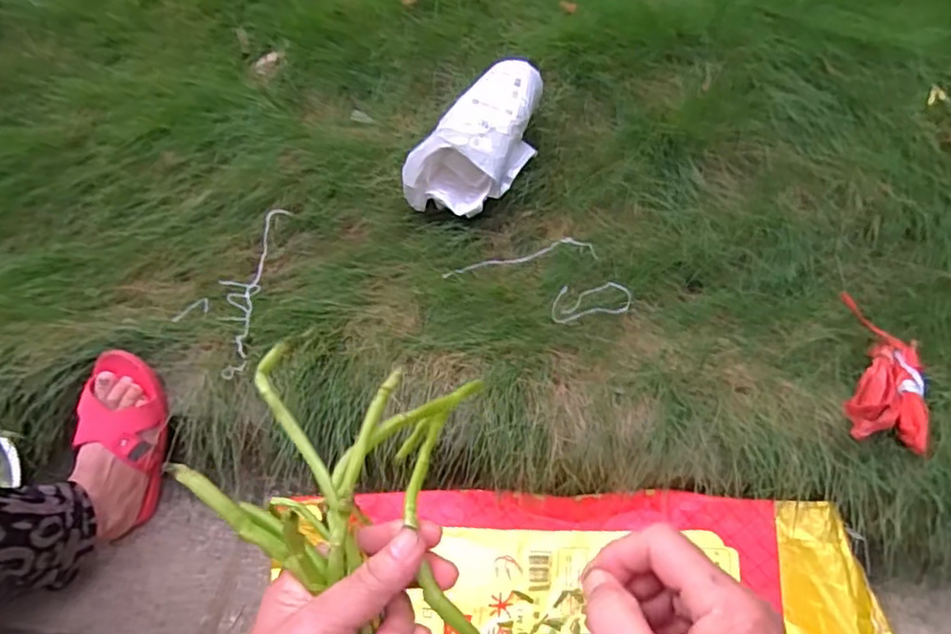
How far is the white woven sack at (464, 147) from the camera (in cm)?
98.2
